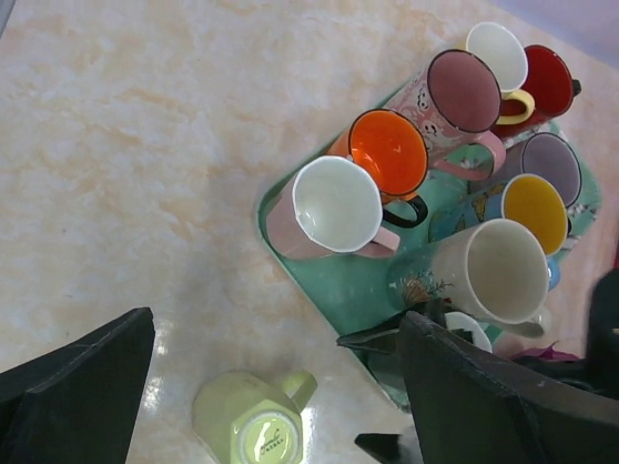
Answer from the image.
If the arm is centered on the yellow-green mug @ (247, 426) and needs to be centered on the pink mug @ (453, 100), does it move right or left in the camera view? right
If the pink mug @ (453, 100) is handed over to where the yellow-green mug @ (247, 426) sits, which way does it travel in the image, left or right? left
